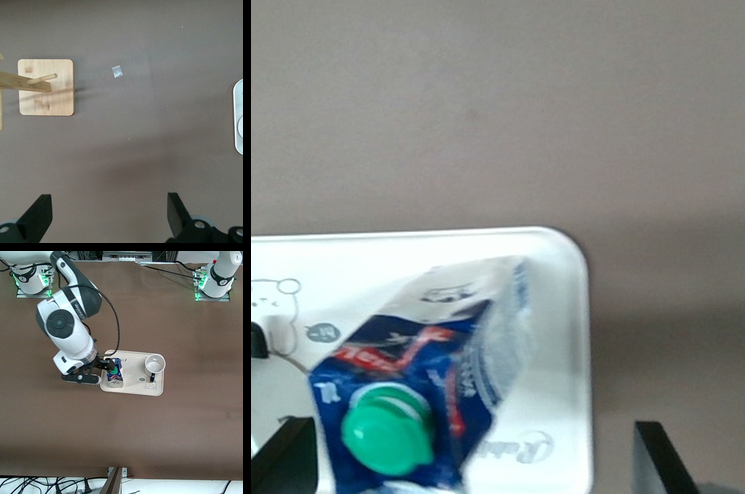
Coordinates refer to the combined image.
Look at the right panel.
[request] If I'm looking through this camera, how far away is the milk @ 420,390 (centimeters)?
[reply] 17.7 centimeters.
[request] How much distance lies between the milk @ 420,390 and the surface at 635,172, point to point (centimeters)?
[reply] 24.3 centimeters.
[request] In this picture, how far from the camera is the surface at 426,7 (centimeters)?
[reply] 36.9 centimeters.
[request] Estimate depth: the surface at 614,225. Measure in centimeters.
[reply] 37.4 centimeters.
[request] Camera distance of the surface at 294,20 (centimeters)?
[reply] 38.6 centimeters.
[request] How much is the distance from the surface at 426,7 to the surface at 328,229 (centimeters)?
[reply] 17.7 centimeters.
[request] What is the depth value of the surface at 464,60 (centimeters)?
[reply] 37.1 centimeters.
